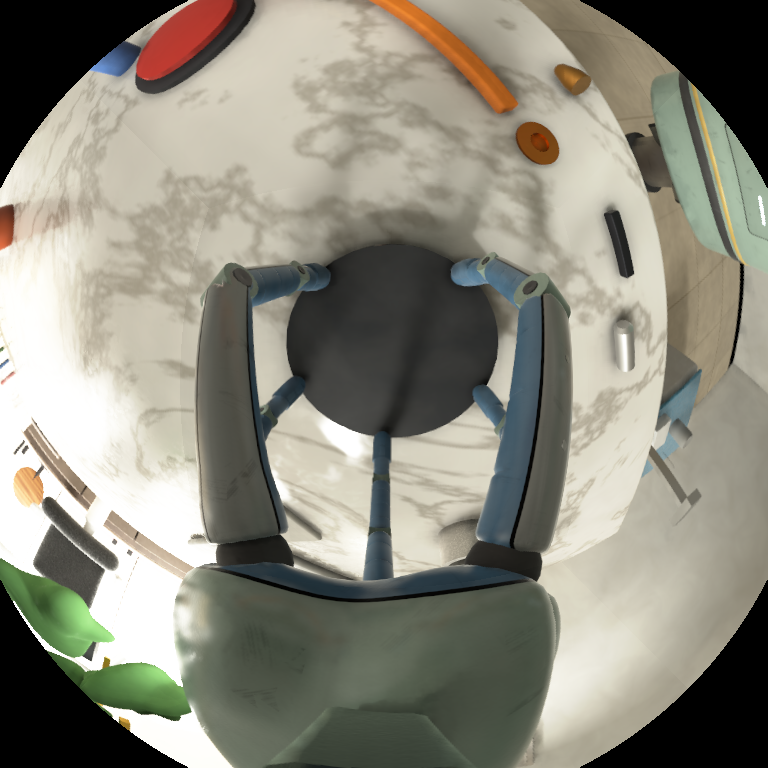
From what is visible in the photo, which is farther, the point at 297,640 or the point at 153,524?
the point at 153,524

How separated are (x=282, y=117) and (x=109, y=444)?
2.029 feet

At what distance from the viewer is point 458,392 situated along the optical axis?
0.617ft

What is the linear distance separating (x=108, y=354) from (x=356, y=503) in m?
0.395

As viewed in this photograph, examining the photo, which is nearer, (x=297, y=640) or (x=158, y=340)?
(x=297, y=640)

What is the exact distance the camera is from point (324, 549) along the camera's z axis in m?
0.423

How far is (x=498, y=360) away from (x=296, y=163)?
0.215m

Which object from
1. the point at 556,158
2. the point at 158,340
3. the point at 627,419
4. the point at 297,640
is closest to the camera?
the point at 297,640

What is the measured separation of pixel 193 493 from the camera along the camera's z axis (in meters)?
0.348

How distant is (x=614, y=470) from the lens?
0.990ft

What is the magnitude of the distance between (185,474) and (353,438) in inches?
12.29

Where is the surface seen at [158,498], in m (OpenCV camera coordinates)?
(-0.518, 0.263, 0.395)

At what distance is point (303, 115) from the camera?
10.1cm

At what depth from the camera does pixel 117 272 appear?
147mm

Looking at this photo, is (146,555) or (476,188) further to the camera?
(146,555)

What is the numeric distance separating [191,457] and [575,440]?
1.682 feet

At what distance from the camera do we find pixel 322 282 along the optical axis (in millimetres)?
132

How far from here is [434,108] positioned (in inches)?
3.89

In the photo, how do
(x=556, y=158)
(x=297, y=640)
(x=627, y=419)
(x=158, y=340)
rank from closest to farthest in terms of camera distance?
(x=297, y=640), (x=556, y=158), (x=158, y=340), (x=627, y=419)

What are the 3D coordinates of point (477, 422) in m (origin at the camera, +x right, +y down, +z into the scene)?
(0.090, 0.037, 0.237)

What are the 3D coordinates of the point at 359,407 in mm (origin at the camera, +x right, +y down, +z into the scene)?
(-19, 18, 196)

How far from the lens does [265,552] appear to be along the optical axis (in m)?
0.033

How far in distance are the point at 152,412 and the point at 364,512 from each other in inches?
12.77
